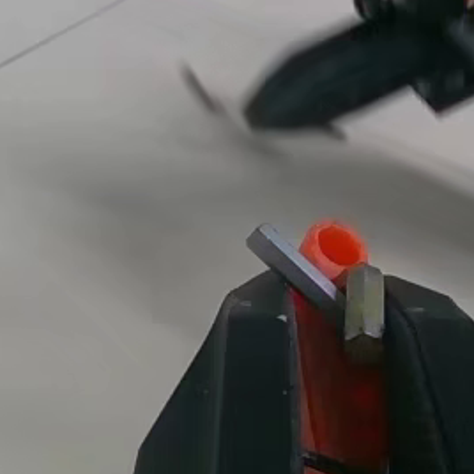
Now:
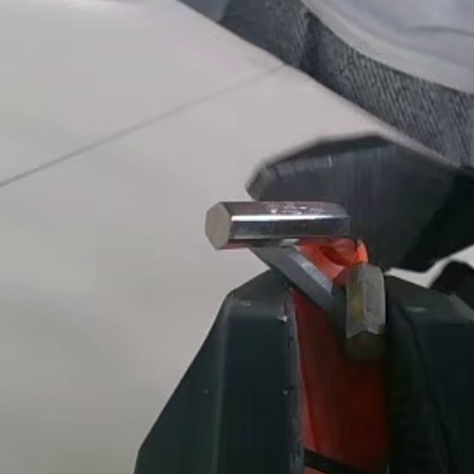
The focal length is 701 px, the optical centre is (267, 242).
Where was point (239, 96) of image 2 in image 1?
out of view
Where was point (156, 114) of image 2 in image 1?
out of view
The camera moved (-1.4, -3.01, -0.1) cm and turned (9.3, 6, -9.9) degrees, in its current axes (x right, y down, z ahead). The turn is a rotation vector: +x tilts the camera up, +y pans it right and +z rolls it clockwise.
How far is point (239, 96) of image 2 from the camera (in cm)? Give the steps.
Match in image 1: out of view, so can't triangulate
Depth by eye: about 62.3 cm
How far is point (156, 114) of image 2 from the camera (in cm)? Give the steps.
Match in image 1: out of view, so can't triangulate
Depth by eye: about 49.4 cm
